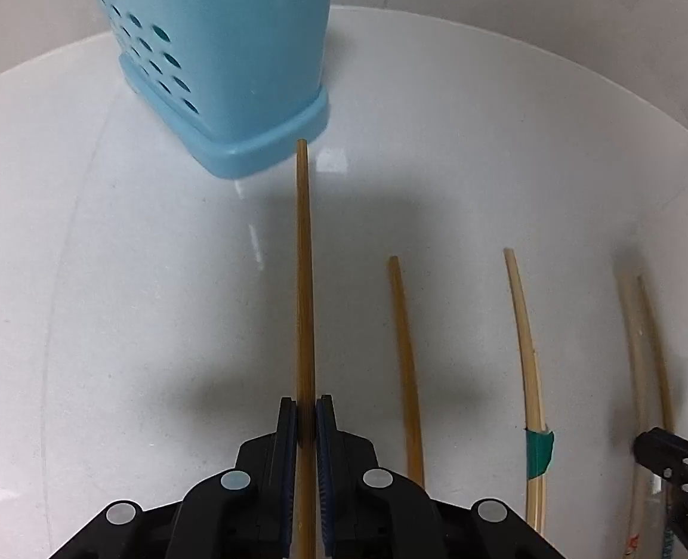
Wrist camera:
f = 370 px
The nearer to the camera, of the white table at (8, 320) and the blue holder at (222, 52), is the blue holder.
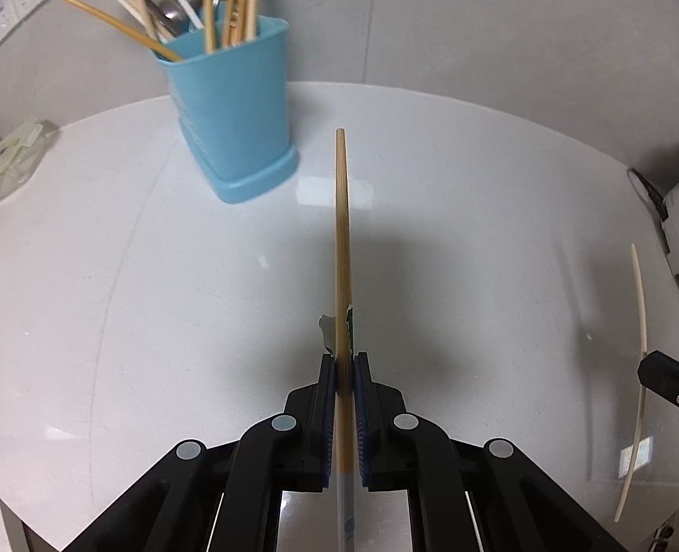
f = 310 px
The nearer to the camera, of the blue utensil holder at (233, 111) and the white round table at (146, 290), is the blue utensil holder.
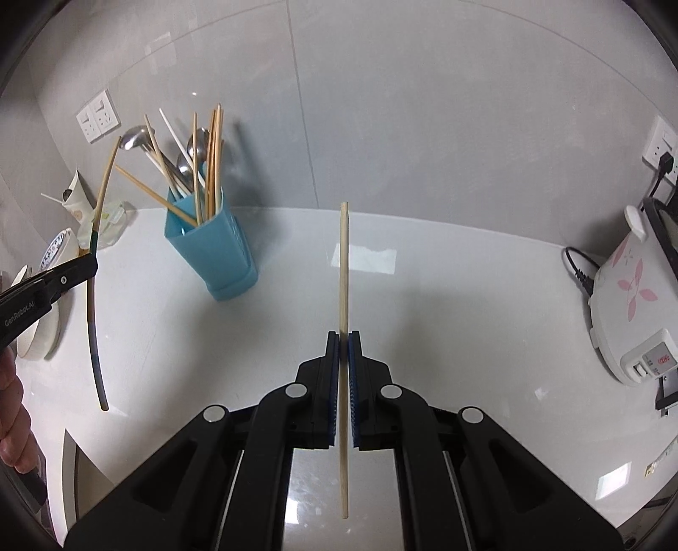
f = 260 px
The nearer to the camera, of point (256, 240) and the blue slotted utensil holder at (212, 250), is the blue slotted utensil holder at (212, 250).
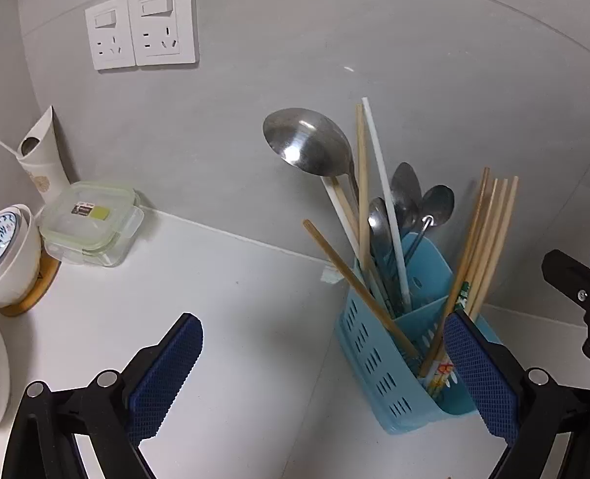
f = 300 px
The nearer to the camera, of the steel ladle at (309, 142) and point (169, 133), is the steel ladle at (309, 142).
